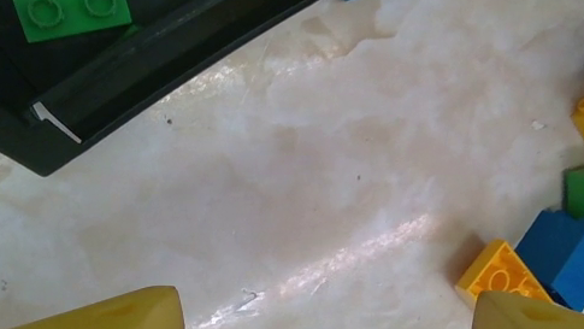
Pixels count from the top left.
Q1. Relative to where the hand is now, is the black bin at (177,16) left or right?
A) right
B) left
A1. B

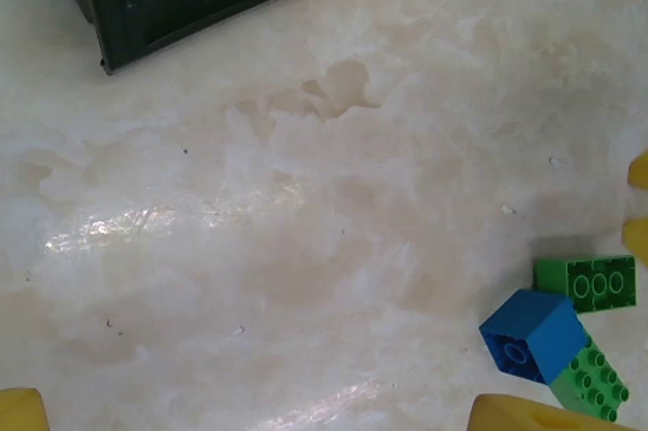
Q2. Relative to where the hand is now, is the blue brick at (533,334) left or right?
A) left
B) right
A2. B

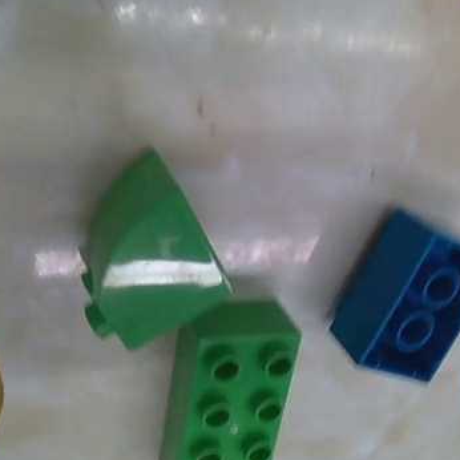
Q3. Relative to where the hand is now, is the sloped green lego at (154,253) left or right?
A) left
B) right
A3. A

